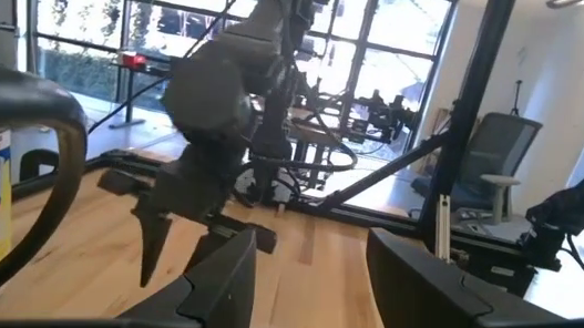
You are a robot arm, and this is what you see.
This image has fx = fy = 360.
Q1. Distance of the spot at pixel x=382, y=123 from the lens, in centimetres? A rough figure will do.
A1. 201 centimetres

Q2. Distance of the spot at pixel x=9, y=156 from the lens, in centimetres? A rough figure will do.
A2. 34 centimetres

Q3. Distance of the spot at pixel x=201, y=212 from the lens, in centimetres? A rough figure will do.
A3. 30 centimetres

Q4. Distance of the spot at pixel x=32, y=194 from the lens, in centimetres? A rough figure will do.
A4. 60 centimetres

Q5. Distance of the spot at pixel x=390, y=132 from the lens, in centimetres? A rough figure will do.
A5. 202 centimetres

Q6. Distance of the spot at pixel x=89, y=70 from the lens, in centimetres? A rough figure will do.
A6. 462 centimetres

